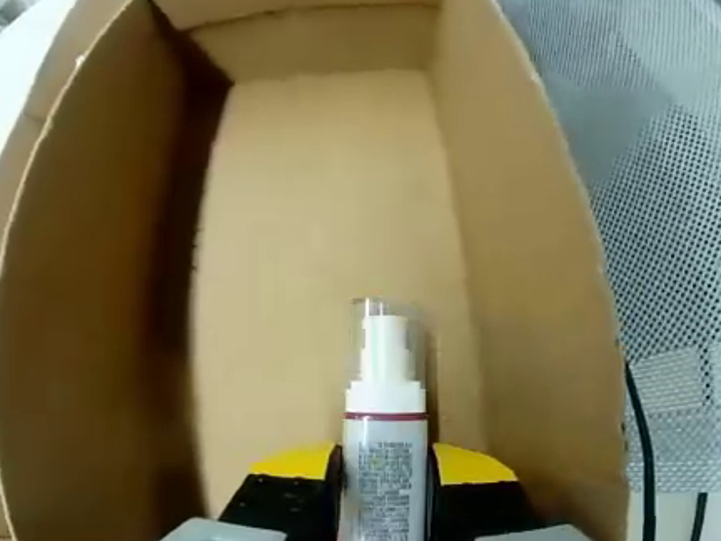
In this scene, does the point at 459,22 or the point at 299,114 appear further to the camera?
the point at 299,114

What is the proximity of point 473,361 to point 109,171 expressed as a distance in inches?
6.71

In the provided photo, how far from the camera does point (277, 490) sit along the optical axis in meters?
0.075

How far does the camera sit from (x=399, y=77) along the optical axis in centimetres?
18.7

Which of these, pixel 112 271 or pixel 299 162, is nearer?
pixel 112 271

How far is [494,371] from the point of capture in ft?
0.398

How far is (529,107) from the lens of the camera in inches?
3.26

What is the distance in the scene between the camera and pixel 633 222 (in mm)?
160

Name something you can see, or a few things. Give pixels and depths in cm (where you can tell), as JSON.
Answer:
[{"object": "brown cardboard shoe box", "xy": [85, 266], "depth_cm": 9.9}, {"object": "small white spray bottle", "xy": [384, 516], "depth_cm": 8.8}, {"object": "grey mesh chair", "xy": [703, 182]}]

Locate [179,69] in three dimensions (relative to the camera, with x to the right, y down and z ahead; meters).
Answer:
(-0.105, -0.114, 0.157)

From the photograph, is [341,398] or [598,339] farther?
[341,398]

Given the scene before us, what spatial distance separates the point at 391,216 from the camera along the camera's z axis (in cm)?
15.8

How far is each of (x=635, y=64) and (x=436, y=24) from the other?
0.141 metres

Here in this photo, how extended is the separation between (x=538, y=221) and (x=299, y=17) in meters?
0.159

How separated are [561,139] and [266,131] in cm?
14.9

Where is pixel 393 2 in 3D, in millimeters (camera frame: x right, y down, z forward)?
(14, -139, 143)

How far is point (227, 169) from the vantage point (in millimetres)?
166

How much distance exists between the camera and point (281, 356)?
0.138 metres
